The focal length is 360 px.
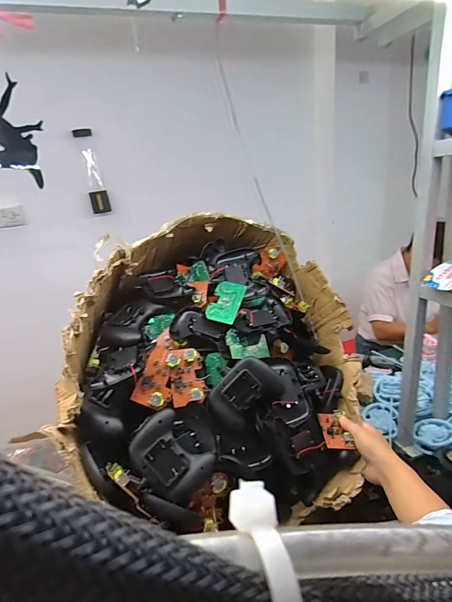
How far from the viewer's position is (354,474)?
22.85 inches

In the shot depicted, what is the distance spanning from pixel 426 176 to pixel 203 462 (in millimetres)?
690

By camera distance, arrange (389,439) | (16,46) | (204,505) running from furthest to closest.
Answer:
(16,46) > (389,439) > (204,505)

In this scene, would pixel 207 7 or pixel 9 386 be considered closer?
pixel 207 7

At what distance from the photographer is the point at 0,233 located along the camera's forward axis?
5.936 feet

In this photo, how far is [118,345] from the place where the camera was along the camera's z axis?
2.001 feet

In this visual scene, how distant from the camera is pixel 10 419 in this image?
2.002 m

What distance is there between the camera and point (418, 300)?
0.813 m

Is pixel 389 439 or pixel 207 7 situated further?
pixel 389 439

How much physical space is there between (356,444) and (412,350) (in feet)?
1.289

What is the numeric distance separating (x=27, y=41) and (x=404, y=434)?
204.4cm

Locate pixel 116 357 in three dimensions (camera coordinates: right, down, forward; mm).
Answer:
(-181, 95, 591)

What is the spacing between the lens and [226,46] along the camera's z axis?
6.320 feet

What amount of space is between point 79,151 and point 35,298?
32.48 inches

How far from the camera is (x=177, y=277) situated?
28.93 inches

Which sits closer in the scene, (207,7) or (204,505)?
(204,505)

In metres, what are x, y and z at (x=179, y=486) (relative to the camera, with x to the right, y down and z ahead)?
(-0.067, 0.268, 0.516)

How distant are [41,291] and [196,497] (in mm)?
1755

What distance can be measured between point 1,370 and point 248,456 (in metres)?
1.825

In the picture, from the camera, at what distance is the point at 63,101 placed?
64.60 inches

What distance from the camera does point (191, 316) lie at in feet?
2.193

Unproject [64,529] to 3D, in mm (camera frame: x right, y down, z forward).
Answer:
(-19, 28, 43)

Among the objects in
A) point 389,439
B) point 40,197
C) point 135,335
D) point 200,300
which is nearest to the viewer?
point 135,335
